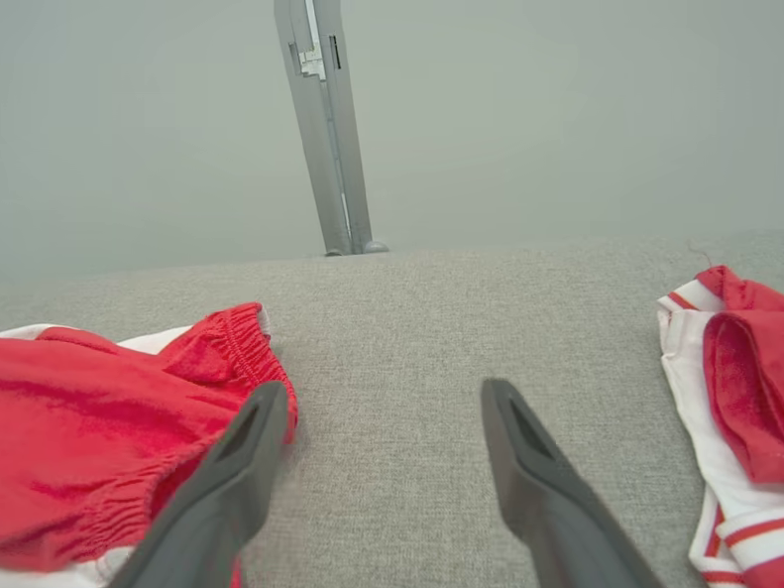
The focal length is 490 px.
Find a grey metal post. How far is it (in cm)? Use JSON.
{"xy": [326, 130], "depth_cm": 63.4}
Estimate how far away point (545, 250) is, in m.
0.375
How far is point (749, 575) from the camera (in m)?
0.142
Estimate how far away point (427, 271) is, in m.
0.357
